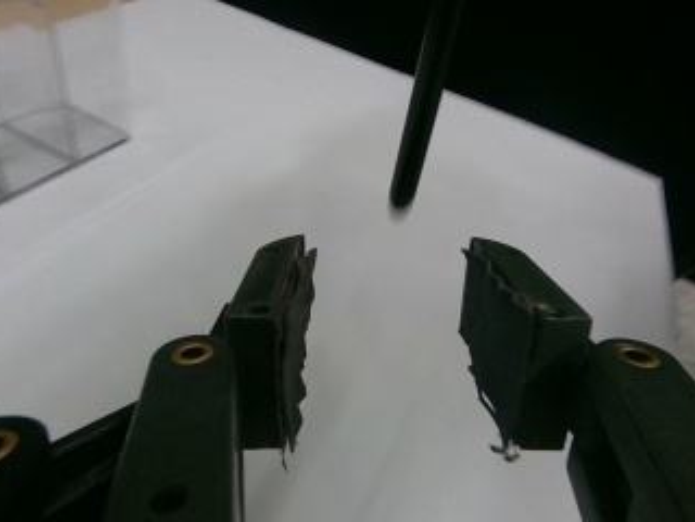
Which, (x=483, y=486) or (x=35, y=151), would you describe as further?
(x=35, y=151)

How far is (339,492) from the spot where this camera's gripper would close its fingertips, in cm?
9.0

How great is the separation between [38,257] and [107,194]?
53mm

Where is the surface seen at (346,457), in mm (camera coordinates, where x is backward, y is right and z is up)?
(-174, 0, -73)

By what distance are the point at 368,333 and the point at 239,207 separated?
0.340 feet

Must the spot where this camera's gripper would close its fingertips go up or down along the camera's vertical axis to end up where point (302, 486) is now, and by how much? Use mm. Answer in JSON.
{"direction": "down", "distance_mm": 70}

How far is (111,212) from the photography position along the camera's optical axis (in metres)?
0.238

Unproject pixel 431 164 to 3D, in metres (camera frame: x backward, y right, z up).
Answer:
(-0.345, 0.061, 0.071)

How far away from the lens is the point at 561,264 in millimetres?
293

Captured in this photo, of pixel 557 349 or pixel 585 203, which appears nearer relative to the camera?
pixel 557 349

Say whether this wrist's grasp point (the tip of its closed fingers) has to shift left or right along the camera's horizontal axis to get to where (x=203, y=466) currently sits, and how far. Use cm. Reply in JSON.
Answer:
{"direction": "left", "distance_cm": 2.5}

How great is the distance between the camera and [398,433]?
0.186m

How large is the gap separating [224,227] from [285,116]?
13.5 centimetres

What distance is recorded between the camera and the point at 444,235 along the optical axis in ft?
0.939

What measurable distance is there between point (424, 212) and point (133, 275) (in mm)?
174

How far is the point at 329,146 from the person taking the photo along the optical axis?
0.331m

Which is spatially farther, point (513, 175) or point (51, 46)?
point (513, 175)

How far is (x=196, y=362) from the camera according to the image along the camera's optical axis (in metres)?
0.070

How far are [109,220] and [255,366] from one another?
19.1 cm

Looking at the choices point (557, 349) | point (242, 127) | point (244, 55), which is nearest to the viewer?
point (557, 349)

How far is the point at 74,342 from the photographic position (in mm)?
182

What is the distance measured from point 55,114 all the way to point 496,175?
286 mm

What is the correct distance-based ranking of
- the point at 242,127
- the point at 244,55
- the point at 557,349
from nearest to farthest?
1. the point at 557,349
2. the point at 242,127
3. the point at 244,55

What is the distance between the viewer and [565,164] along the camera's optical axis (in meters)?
0.399

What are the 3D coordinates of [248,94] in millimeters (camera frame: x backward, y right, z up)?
(-361, -76, 128)

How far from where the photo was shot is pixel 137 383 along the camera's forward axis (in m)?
0.176

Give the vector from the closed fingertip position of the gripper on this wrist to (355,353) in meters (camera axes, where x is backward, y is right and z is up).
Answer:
(-0.095, -0.005, -0.033)
